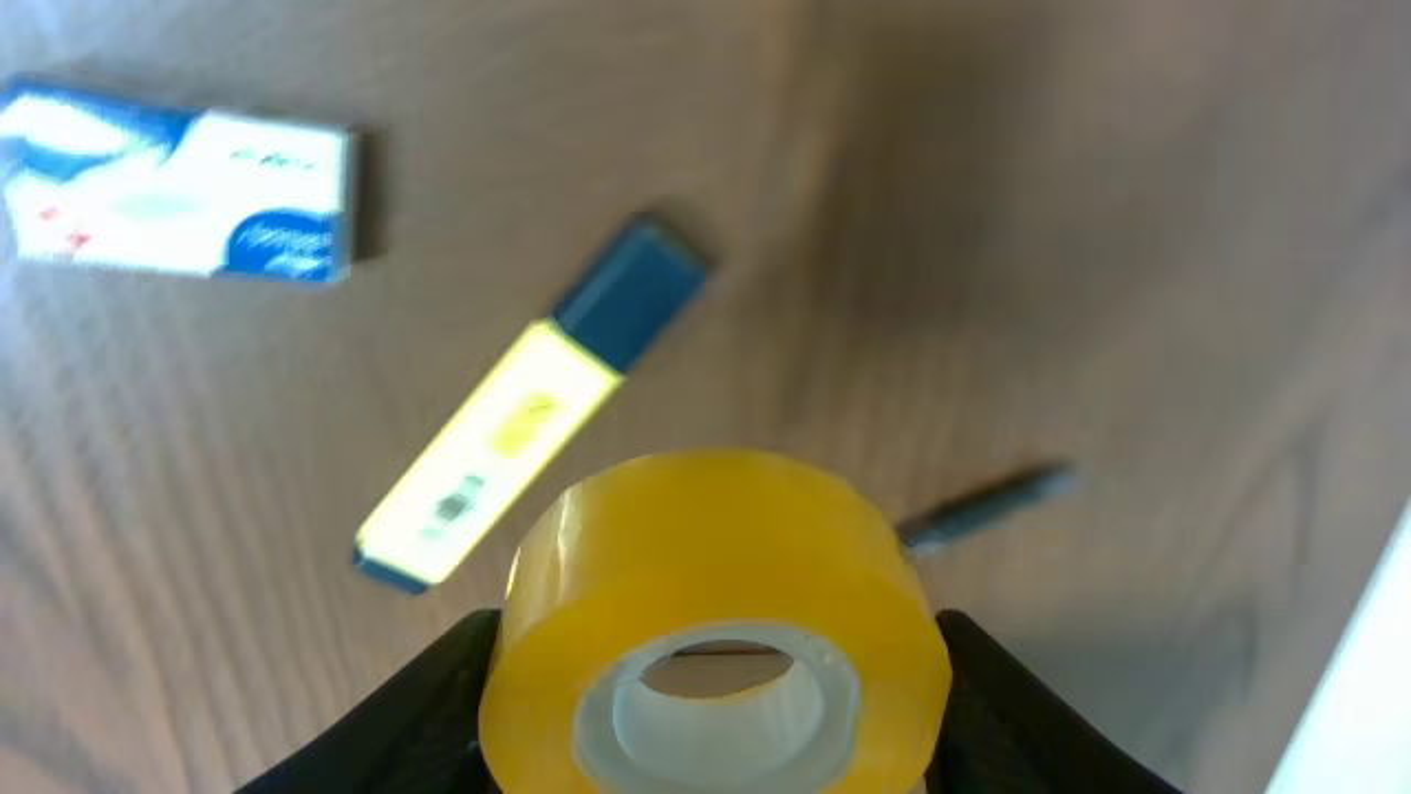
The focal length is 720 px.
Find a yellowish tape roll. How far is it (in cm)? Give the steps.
Pixel: (708, 548)
Edges: (503, 621), (933, 621)
Span in pixels = 933 - 503 = 430 px
Real span ≈ 4.5 cm
Depth = focal length · real span / span in pixels = 720 · 4.5 / 430 = 7.5 cm
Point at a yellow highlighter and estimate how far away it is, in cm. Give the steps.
Pixel: (556, 376)
Edges: (376, 577), (678, 237)
Span in pixels = √((678 - 376)² + (577 - 237)²) = 455 px
Real span ≈ 11.5 cm
Depth = focal length · real span / span in pixels = 720 · 11.5 / 455 = 18.2 cm
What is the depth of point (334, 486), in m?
0.182
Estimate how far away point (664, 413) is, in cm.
20.2
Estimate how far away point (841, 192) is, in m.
0.188
